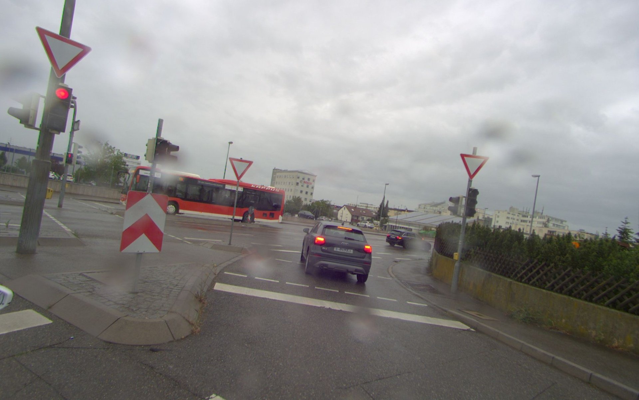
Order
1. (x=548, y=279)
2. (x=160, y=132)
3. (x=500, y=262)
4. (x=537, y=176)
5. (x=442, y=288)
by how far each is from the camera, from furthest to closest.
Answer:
(x=537, y=176), (x=442, y=288), (x=500, y=262), (x=160, y=132), (x=548, y=279)

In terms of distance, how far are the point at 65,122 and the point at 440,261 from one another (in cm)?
1178

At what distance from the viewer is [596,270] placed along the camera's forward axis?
21.9ft

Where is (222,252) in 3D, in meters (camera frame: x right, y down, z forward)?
(-3.22, 1.36, 10.78)

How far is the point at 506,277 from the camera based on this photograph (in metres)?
8.66

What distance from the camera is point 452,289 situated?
10518 millimetres

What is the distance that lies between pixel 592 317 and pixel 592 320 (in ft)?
0.18

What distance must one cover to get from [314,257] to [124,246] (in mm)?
4942

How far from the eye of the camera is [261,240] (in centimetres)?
1633

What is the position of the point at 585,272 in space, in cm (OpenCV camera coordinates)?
(544, 126, 676)

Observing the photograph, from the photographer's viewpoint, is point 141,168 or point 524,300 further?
point 141,168

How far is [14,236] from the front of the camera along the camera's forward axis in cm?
697

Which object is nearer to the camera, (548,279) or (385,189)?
(548,279)

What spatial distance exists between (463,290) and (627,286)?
15.0 feet

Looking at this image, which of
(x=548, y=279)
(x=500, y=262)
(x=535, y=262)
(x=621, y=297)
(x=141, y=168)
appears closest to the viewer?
(x=621, y=297)

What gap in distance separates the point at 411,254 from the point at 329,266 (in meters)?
16.6

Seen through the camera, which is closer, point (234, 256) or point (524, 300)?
point (524, 300)

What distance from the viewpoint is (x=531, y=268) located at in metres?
7.57

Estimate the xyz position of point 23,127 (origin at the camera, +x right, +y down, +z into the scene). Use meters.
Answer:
(-5.23, -1.38, 5.78)

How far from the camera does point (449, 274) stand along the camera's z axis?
11405mm

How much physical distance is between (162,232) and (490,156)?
9023 millimetres

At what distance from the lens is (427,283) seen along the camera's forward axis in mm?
11218

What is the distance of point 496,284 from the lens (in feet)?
27.9
